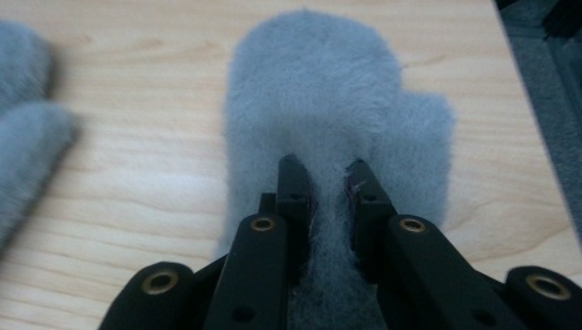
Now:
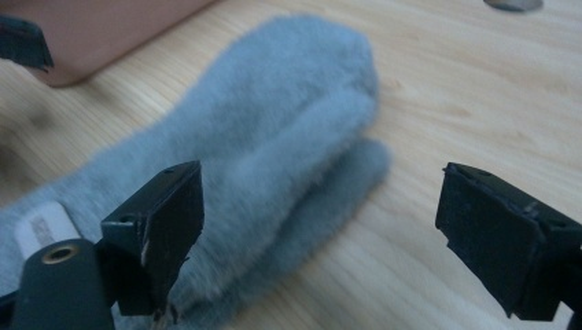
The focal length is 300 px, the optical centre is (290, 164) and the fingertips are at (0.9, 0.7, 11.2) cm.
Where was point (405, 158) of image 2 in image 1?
[103, 109]
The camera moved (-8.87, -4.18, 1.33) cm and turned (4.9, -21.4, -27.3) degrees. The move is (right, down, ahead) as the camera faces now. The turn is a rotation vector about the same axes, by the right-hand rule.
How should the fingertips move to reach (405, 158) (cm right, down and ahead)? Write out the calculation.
Match in image 1: (103, 109)
Lens distortion: small
Without the rotation = (103, 109) rotated by (-4.9, 21.4, 27.3) degrees = (265, 95)
Parallax in x = 265 − 405 = -140 px
Pixels from centre = 265 − 290 = -25 px
Depth = (focal length × move right − pixels from centre × move ahead) ÷ parallax = (300 × (-8.87) − (-25) × 1.33) ÷ (-140) = (-2661 − (-33.25)) ÷ (-140) = -2627.75 ÷ (-140) = 18.8 cm
Right of the camera = (x − centre x) × depth ÷ focal length = (405 − 290) × 18.8 ÷ 300 = 7.2 cm
Down from the camera = (y − centre y) × depth ÷ focal length = (158 − 164) × 18.8 ÷ 300 = -0.4 cm
Offset = (right, down, depth) − fingertips = (7.2, -0.4, 18.8) − (0.9, 0.7, 11.2) = (6.3, -1.1, 7.6) cm
Between the fingers? no
